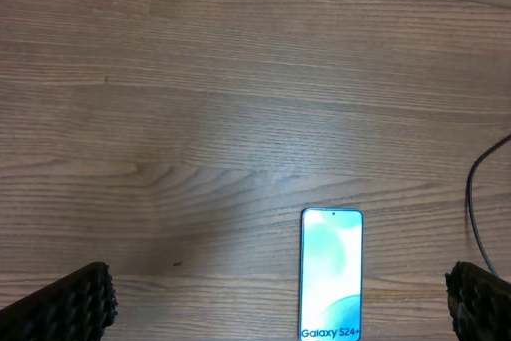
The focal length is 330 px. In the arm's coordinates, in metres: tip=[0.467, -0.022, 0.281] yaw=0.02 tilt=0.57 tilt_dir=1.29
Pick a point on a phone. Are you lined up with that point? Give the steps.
Phone: at (332, 225)
Going straight down, the gripper lands at: (225, 215)
Error right in the image ≈ 0.125 m
Error up in the image ≈ -0.011 m
Image right, in the arm's axes = (cos(yaw), sin(yaw)) = (cos(0.02), sin(0.02)) = (1.000, 0.020)
Image up, in the arm's axes = (-sin(yaw), cos(yaw)) = (-0.020, 1.000)
Move = error right × image right + error up × image up = 0.125 × (1.000, 0.020) + (-0.011) × (-0.020, 1.000) = (0.125, -0.008) m
Target = tip + move = (0.467, -0.022) + (0.125, -0.008) = (0.592, -0.030) m
Length of the move = √(0.125² + (-0.008)²) = 0.125 m
Lined up (within 0.02 m)? 0.125 ≥ 0.02, so no
